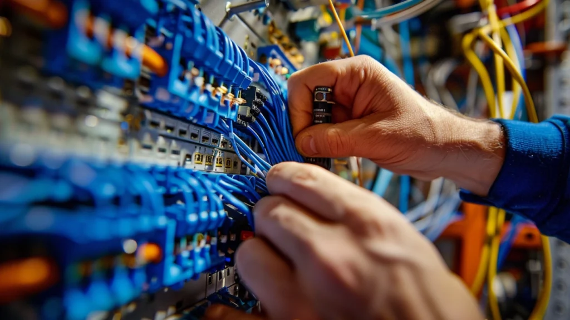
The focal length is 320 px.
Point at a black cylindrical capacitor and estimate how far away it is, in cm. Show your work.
Pixel: (322, 117)
Edge pixels: (319, 165), (323, 87)
Size in the image = √((323 - 319)² + (165 - 87)²) = 78 px
True size ≈ 6.6 cm
Distance from the camera = focal length · true size / size in the image = 320 · 6.6 / 78 = 27.1 cm
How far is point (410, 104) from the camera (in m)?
0.271
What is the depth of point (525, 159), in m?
0.282
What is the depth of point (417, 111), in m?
0.274
